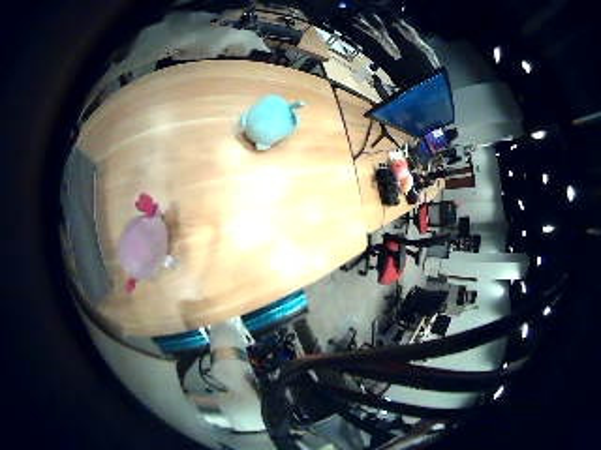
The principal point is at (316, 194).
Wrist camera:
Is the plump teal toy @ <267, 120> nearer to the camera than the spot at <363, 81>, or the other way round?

The plump teal toy @ <267, 120>.

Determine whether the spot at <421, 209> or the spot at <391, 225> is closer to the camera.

The spot at <421, 209>.

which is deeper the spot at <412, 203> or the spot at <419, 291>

The spot at <419, 291>.

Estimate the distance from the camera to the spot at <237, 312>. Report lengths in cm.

26.6 cm.

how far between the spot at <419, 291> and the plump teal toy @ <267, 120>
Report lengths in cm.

283.6 cm.

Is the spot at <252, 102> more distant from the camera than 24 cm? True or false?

True.

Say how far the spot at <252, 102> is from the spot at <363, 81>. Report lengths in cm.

91.9 cm.

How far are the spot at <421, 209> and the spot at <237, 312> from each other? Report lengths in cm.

240.4 cm.

